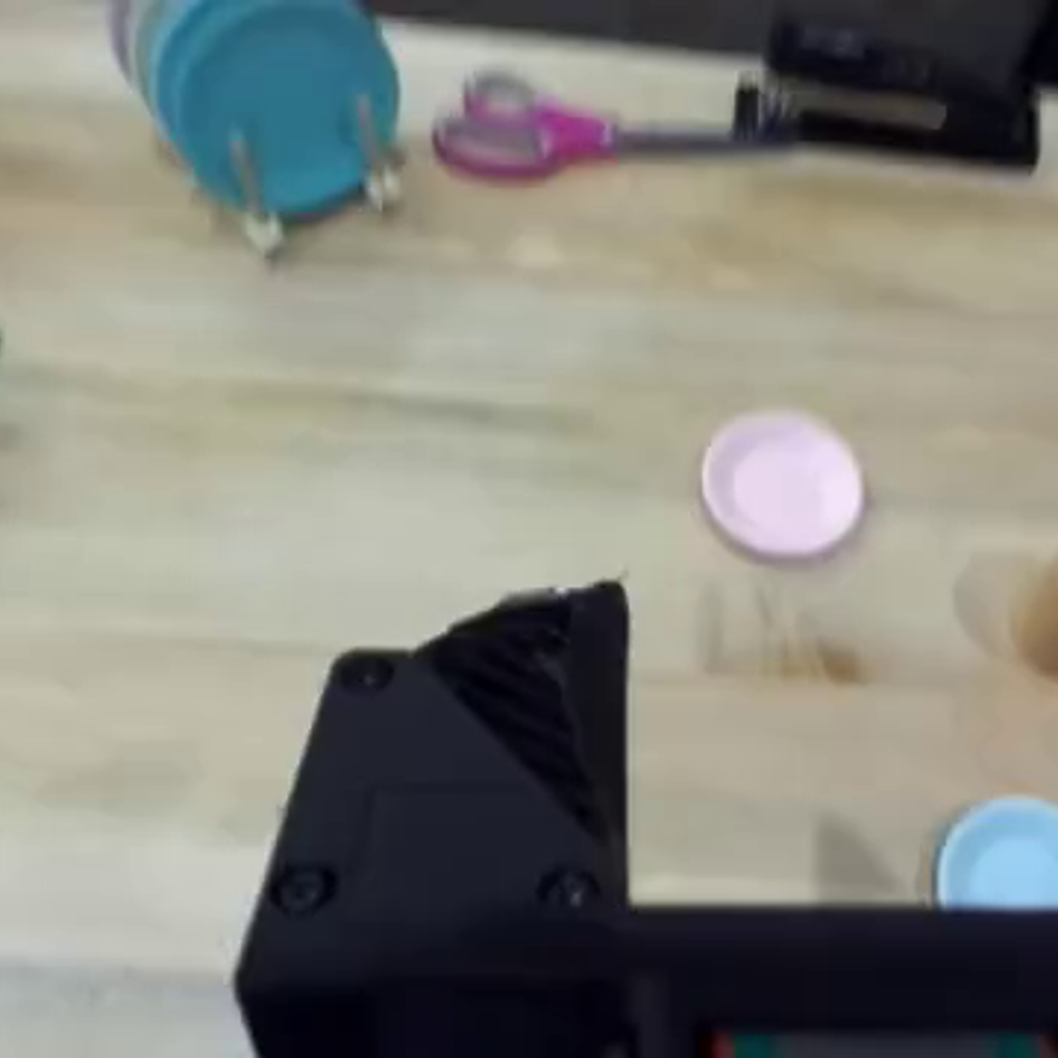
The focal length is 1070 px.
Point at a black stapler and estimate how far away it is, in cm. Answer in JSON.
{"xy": [853, 89], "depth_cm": 60.6}
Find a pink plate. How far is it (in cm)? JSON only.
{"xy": [780, 474], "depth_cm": 52.9}
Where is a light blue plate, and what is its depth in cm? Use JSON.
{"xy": [1024, 856], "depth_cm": 45.8}
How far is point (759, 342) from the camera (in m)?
0.570
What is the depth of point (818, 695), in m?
0.486
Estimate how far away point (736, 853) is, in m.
0.452
